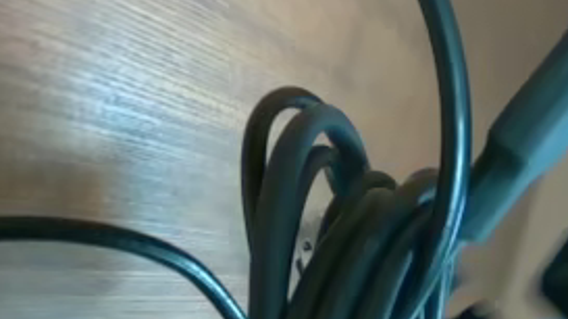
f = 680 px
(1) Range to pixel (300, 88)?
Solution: That's 40.8 cm.
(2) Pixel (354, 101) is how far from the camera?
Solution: About 46.1 cm from the camera.
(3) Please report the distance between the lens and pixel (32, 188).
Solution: Its depth is about 27.4 cm.
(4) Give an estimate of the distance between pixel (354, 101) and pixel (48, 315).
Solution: Estimated: 25.0 cm.
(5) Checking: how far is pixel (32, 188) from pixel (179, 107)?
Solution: Somewhere around 8.5 cm.
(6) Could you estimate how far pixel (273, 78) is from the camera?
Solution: Looks like 38.6 cm.
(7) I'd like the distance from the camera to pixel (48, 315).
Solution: It's about 29.5 cm away.
